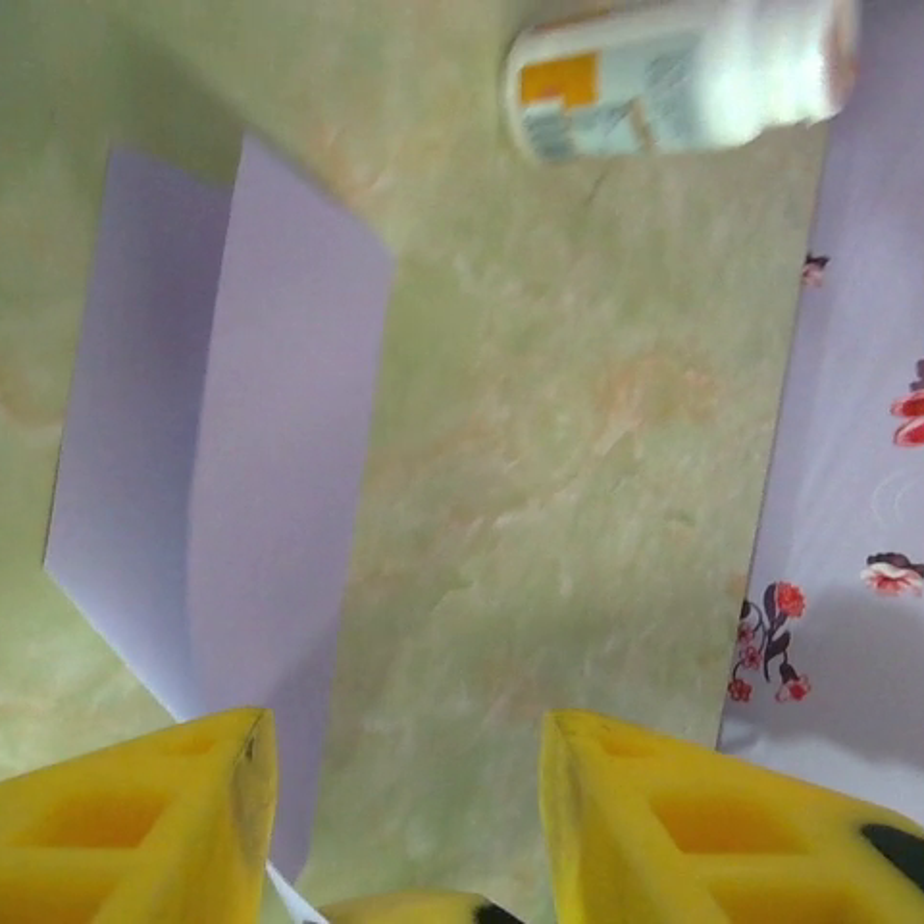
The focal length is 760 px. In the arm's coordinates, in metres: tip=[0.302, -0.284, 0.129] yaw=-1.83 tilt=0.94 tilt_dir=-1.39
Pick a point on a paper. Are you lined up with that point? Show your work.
Paper: at (230, 351)
Where the gripper would land, going straight down: (8, 537)
Error right in the image ~ 0.061 m
Error up in the image ~ 0.041 m
Image right, in the arm's axes = (cos(yaw), sin(yaw)) = (cos(-1.83), sin(-1.83)) = (-0.256, -0.967)
Image up, in the arm's axes = (-sin(yaw), cos(yaw)) = (0.967, -0.256)
Move = error right * image right + error up * image up = 0.061 * (-0.256, -0.967) + 0.041 * (0.967, -0.256) = (0.024, -0.069) m
Goal = tip + move = (0.302, -0.284) + (0.024, -0.069) = (0.326, -0.353) m
Length of the move = sqrt(0.024**2 + (-0.069)**2) = 0.073 m
Lined up (within 0.02 m)? 0.073 >= 0.02, so no
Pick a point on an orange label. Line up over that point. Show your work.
Orange label: at (566, 77)
Where the gripper would land, going straight down: (8, 537)
Error right in the image ~ 0.180 m
Error up in the image ~ 0.135 m
Image right, in the arm's axes = (cos(yaw), sin(yaw)) = (cos(-1.83), sin(-1.83)) = (-0.256, -0.967)
Image up, in the arm's axes = (-sin(yaw), cos(yaw)) = (0.967, -0.256)
Move = error right * image right + error up * image up = 0.180 * (-0.256, -0.967) + 0.135 * (0.967, -0.256) = (0.084, -0.209) m
Goal = tip + move = (0.302, -0.284) + (0.084, -0.209) = (0.386, -0.493) m
Length of the move = sqrt(0.084**2 + (-0.209)**2) = 0.225 m
Lined up to begin with (within 0.02 m)? 0.225 >= 0.02, so no
